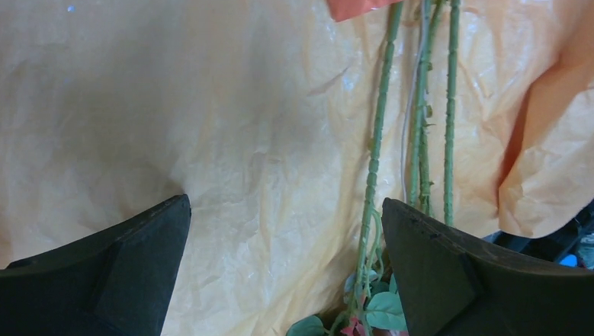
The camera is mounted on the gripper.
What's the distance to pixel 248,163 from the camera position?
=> 0.161 metres
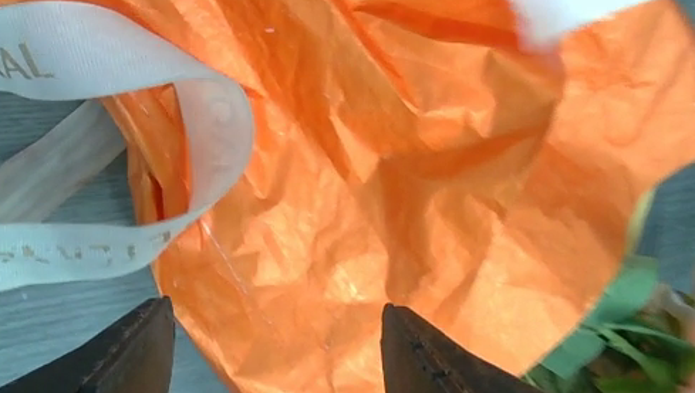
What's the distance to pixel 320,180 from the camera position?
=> 0.203 metres
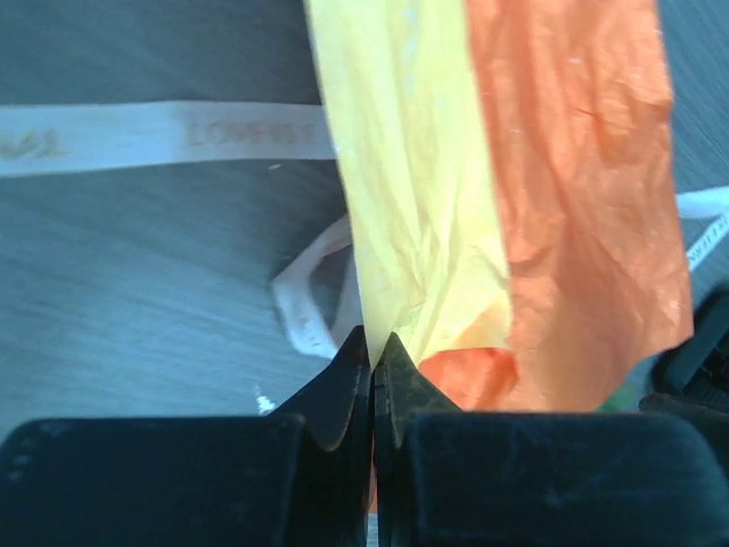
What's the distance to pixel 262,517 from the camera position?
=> 0.030 metres
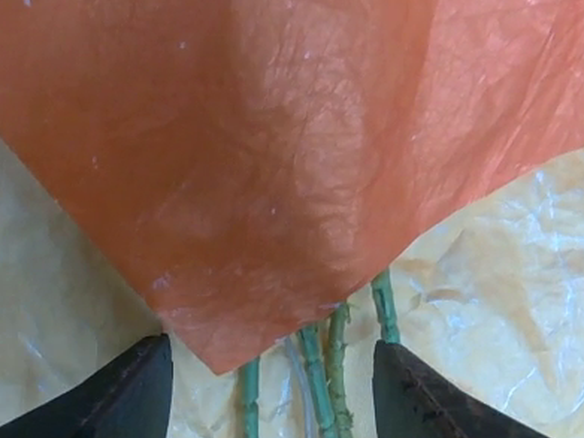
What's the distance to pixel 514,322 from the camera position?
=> 0.194 metres
